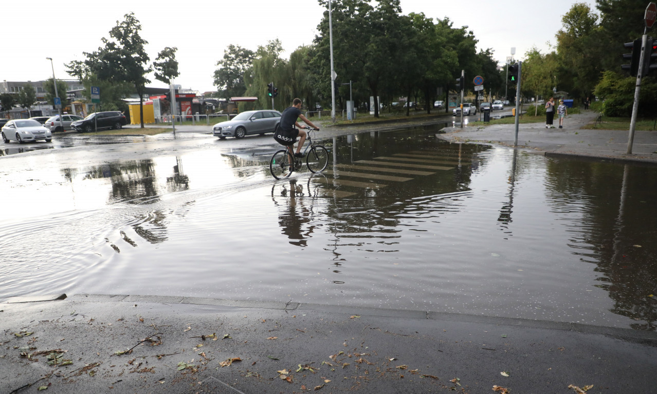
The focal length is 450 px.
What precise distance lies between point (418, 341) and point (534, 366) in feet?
2.61

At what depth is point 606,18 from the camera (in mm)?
29094

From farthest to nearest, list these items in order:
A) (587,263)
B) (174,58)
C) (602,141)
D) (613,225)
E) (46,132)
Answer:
(174,58) → (46,132) → (602,141) → (613,225) → (587,263)

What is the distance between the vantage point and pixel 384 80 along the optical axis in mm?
43500

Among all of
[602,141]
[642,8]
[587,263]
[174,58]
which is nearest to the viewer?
[587,263]

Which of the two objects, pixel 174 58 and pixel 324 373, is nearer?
pixel 324 373

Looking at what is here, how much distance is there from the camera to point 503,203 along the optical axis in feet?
27.1

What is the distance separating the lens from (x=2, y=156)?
66.6 ft

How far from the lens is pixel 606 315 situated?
391 centimetres

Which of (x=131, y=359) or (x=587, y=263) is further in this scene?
(x=587, y=263)

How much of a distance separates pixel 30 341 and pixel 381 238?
415 centimetres

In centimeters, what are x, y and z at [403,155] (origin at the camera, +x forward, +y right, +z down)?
(1561, 258, -142)

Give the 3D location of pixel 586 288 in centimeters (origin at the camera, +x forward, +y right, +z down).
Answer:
(449, 255, 91)

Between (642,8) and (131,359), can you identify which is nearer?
(131,359)

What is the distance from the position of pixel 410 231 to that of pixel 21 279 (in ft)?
16.0

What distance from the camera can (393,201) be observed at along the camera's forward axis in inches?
336

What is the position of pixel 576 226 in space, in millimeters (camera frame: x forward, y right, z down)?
(6664, 3648, 439)

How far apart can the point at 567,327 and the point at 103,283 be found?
4555 mm

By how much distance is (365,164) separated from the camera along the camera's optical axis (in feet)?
45.0

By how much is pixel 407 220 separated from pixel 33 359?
5.26m

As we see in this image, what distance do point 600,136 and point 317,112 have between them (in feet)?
123

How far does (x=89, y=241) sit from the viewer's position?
6.49 metres

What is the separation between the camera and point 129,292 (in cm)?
467
